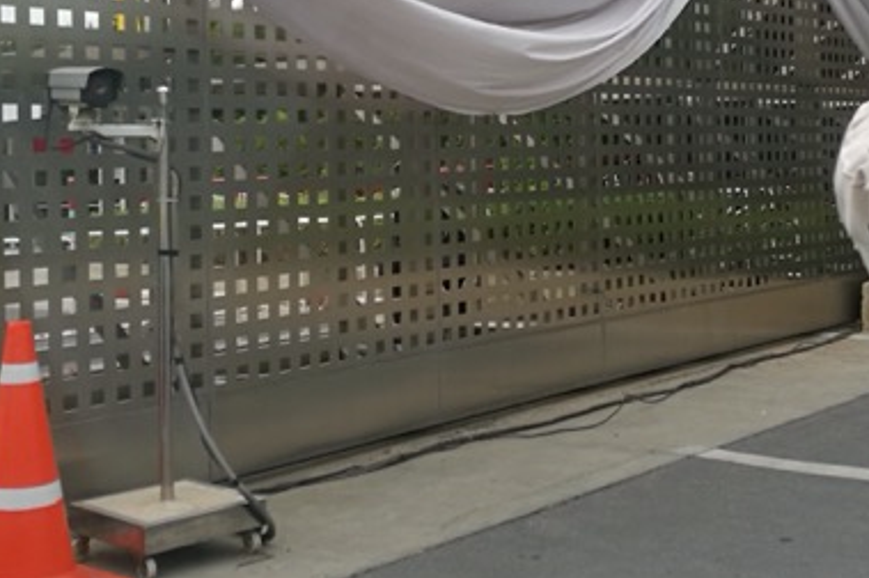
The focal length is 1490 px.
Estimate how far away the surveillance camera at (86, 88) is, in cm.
470.3
